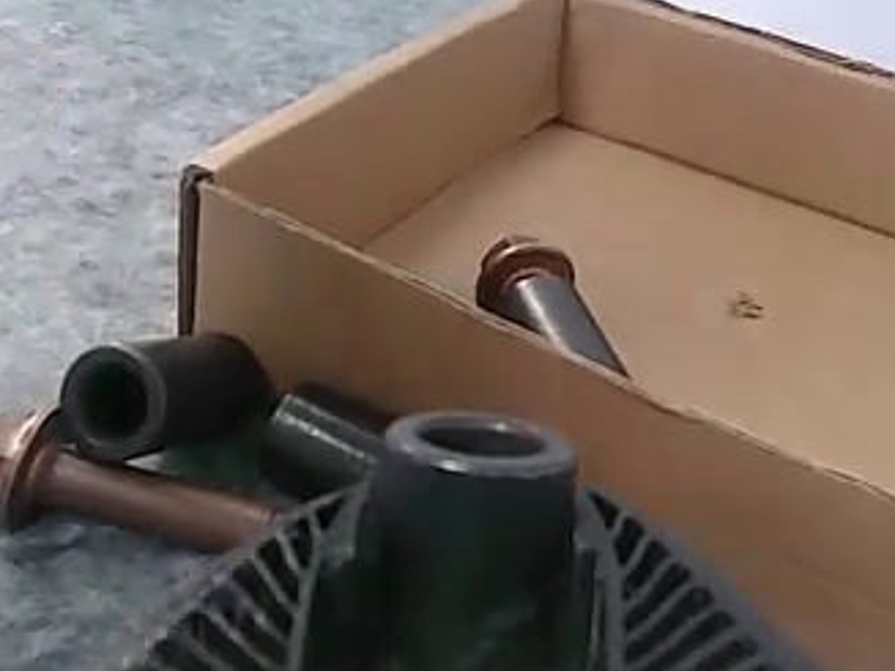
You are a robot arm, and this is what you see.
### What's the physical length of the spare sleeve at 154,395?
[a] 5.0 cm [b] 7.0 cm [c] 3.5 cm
c

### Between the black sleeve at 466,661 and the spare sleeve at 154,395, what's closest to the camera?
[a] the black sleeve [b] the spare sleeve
a

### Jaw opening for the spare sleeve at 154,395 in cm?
1.7 cm

